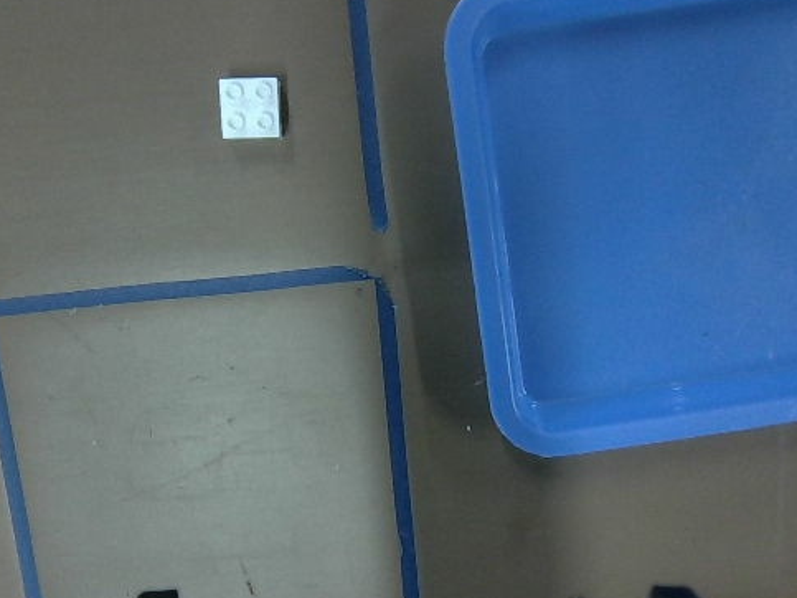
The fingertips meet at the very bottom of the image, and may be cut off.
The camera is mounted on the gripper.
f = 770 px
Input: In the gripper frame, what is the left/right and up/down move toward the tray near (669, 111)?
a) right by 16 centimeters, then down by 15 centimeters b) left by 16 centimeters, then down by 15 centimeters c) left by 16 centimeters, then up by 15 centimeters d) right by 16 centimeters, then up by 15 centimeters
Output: d)
